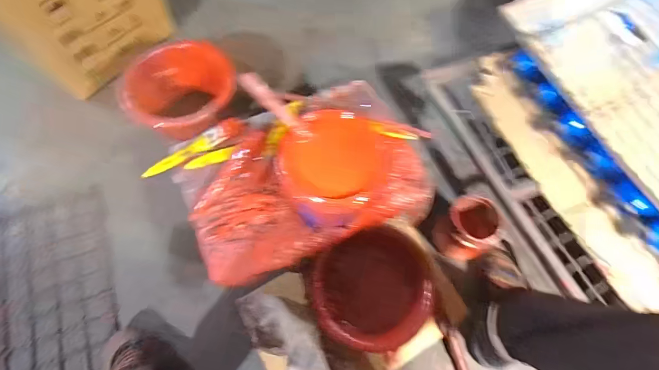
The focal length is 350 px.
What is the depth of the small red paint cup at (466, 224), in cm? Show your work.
Endpoints: (434, 228), (499, 228)
True span: about 12.9 cm
Span in the image = 499 - 434 = 65 px
Distance = focal length * true span / span in the image = 350 * 12.9 / 65 = 69.5 cm
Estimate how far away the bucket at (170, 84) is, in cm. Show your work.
Endpoints: (117, 90), (236, 90)
True span: about 24.4 cm
Span in the image = 236 - 117 = 119 px
Distance = focal length * true span / span in the image = 350 * 24.4 / 119 = 71.8 cm
